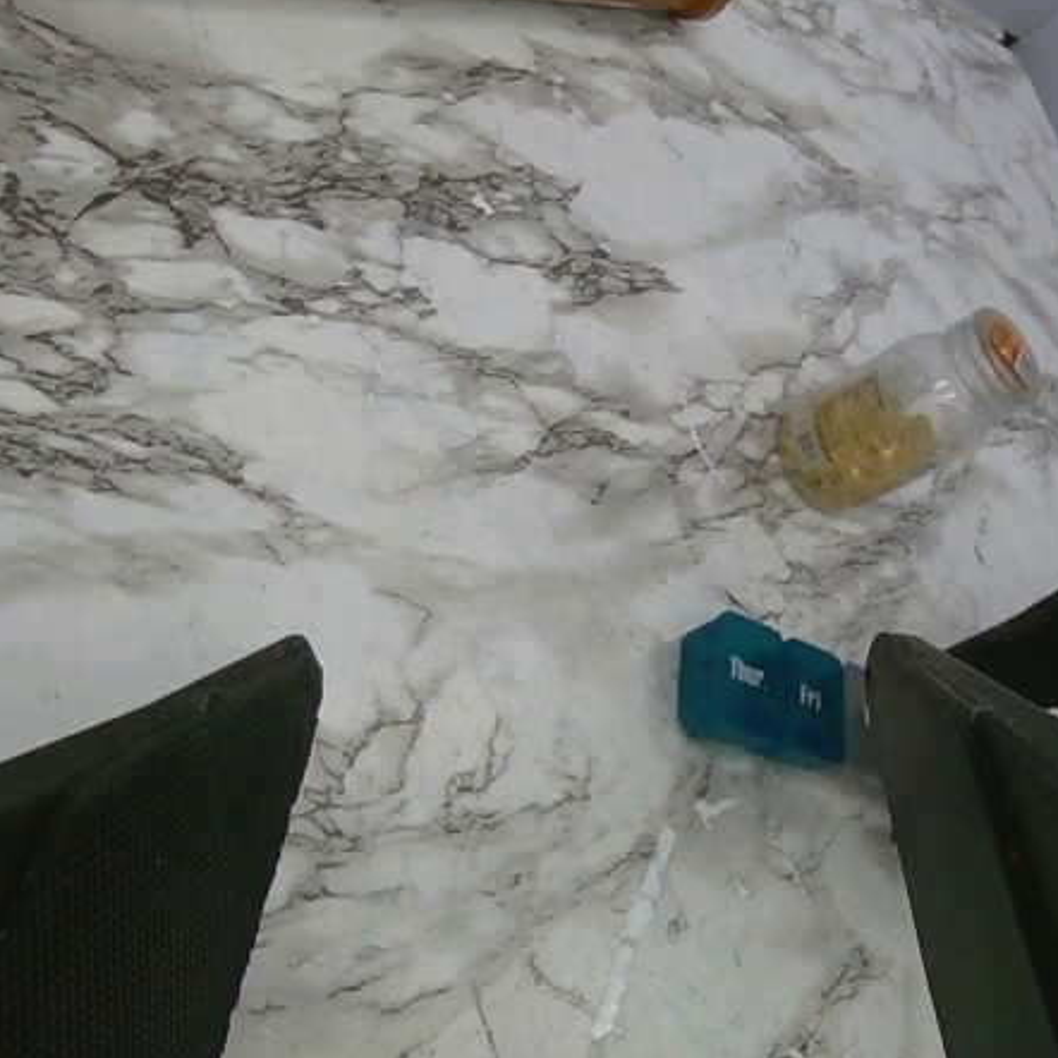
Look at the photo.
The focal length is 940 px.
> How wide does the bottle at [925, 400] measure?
~4.6 centimeters
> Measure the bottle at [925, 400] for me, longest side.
~10.0 centimeters
